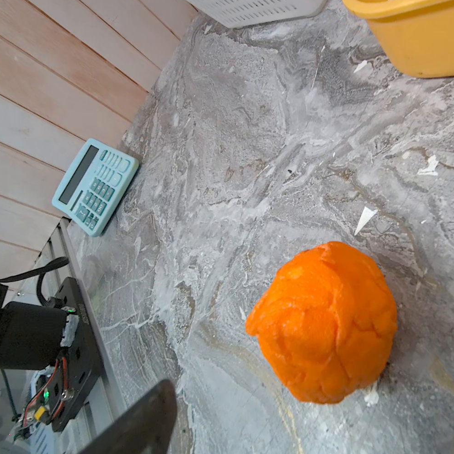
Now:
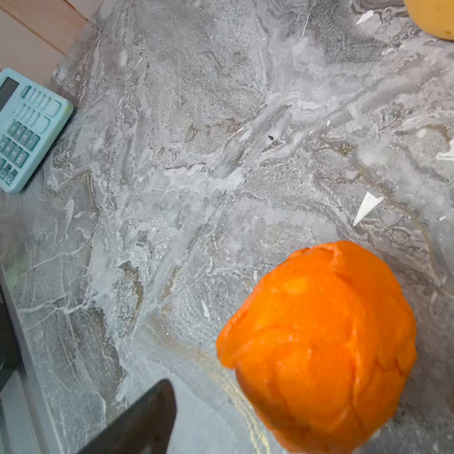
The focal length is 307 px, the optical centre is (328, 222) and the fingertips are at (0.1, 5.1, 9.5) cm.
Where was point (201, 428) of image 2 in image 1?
[241, 408]
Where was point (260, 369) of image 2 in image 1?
[271, 329]
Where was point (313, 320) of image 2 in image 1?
[305, 293]
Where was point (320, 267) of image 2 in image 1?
[313, 258]
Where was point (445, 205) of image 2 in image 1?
[425, 211]
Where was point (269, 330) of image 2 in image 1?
[276, 302]
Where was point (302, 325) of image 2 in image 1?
[298, 296]
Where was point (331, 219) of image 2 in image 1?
[337, 232]
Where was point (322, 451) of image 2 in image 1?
[317, 391]
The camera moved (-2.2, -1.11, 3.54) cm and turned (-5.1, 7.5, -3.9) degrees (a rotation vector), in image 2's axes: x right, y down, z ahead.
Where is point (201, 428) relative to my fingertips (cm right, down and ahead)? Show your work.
Match in image 1: (241, 408)
Lens distortion: small
With the camera's turn undone = (241, 408) rotated by (5.1, -7.5, 3.9) degrees = (189, 373)
Disparity in y = 373 - 428 = -55 px
Pixels from centre = 373 - 222 = 151 px
Depth = (focal length * move down - pixels from centre * move ahead) / disparity = (307 * (-1.11) - 151 * 3.54) / (-55) = (-340.77 - 534.54) / (-55) = -875.31 / (-55) = 15.9 cm
Right of the camera ≈ -6.5 cm
Down from the camera ≈ 10.0 cm
Offset = (right, down, depth) - fingertips = (-6.5, 10.0, 15.9) - (0.1, 5.1, 9.5) = (-6.6, 4.9, 6.4) cm
Is that point where the fingertips would close? no
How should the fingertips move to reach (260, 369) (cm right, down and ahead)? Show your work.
Match in image 1: (271, 329)
Lens distortion: small
With the camera's turn undone = (271, 329) rotated by (5.1, -7.5, 3.9) degrees = (224, 297)
Disparity in y = 297 - 369 = -72 px
Pixels from centre = 297 - 222 = 75 px
Depth = (focal length * move down - pixels from centre * move ahead) / disparity = (307 * (-1.11) - 75 * 3.54) / (-72) = (-340.77 - 265.5) / (-72) = -606.27 / (-72) = 8.4 cm
Right of the camera ≈ -1.8 cm
Down from the camera ≈ 3.8 cm
Offset = (right, down, depth) - fingertips = (-1.8, 3.8, 8.4) - (0.1, 5.1, 9.5) = (-1.9, -1.3, -1.1) cm
Is that point where the fingertips would close? maybe
